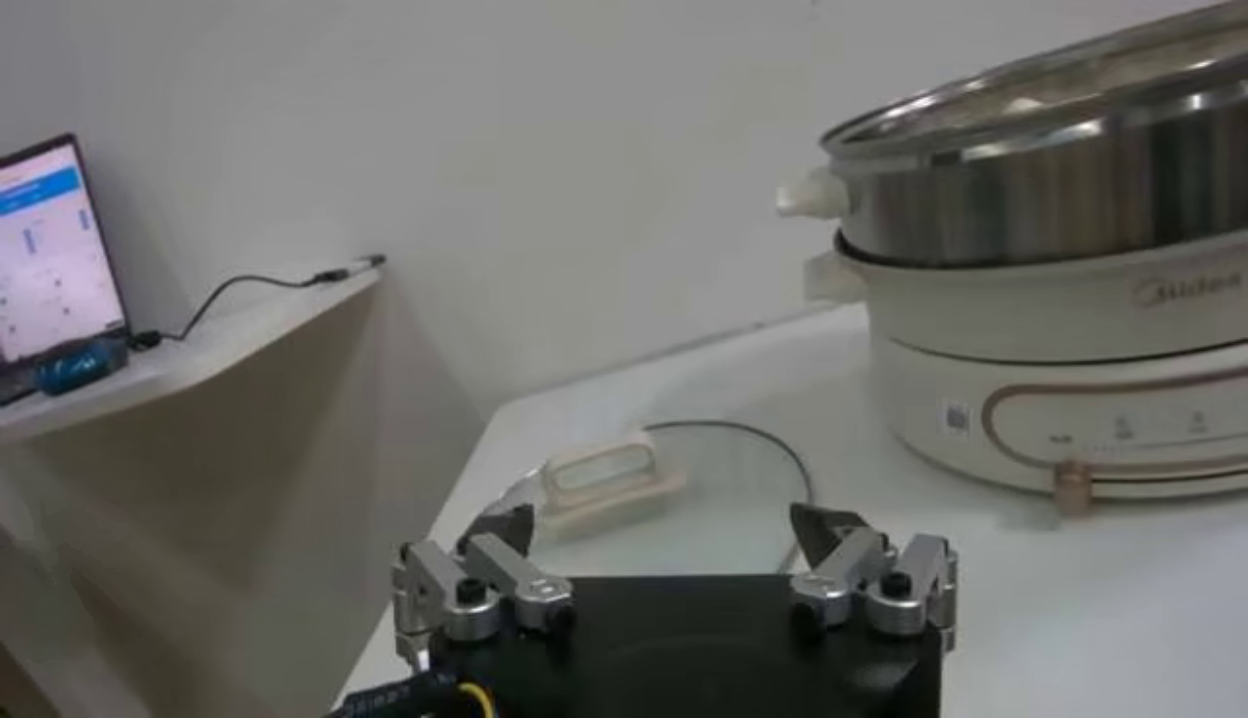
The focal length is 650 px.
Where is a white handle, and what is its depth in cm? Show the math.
Pixel: (816, 196)
Edge pixels: (779, 194), (849, 194)
Span in pixels = 849 - 779 = 70 px
Real span ≈ 4.6 cm
Distance = focal length * real span / span in pixels = 650 * 4.6 / 70 = 42.7 cm
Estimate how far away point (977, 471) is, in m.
0.381
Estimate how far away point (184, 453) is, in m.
0.868
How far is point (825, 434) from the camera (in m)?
0.509
